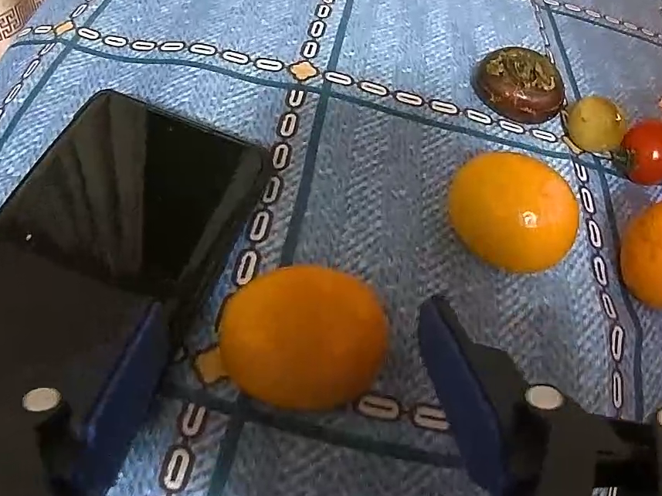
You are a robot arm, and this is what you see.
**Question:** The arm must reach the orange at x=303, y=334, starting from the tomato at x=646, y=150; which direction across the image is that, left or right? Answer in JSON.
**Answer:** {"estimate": "left"}

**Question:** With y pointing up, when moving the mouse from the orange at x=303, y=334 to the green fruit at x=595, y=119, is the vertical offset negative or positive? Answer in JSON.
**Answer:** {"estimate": "positive"}

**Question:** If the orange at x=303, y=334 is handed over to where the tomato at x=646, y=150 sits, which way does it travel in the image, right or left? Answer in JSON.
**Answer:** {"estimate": "right"}

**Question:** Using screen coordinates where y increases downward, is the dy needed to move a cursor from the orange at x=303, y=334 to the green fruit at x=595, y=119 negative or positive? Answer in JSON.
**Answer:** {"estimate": "negative"}

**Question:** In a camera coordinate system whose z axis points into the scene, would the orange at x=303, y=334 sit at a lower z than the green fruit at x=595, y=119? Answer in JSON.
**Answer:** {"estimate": "yes"}

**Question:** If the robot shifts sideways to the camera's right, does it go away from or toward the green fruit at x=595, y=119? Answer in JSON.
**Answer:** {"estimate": "toward"}

